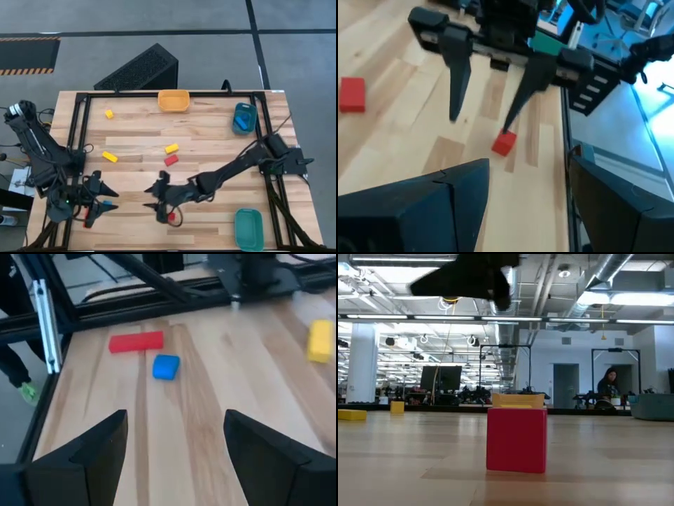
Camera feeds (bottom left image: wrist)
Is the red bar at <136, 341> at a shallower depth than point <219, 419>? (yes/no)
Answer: No.
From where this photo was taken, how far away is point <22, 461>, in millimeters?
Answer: 267
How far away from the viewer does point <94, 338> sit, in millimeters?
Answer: 416
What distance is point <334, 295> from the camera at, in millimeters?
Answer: 402
